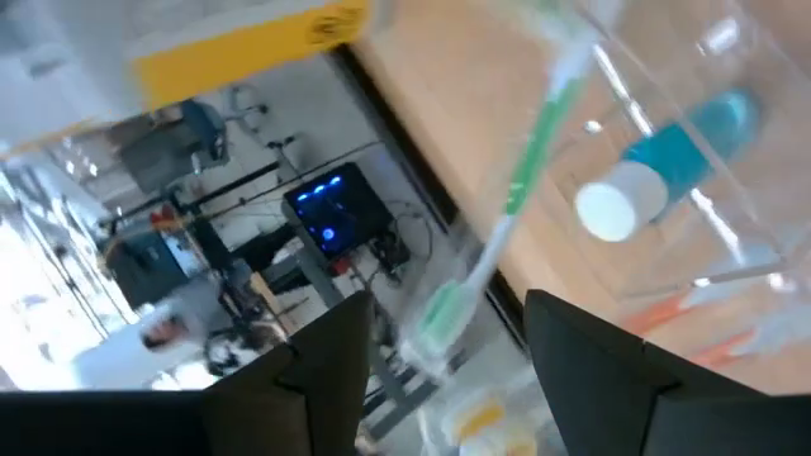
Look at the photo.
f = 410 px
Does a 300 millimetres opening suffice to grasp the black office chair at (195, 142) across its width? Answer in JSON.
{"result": false}
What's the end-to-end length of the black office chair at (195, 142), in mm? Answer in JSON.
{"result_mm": 790}
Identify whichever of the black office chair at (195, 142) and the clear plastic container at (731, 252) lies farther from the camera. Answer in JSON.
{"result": "black office chair"}
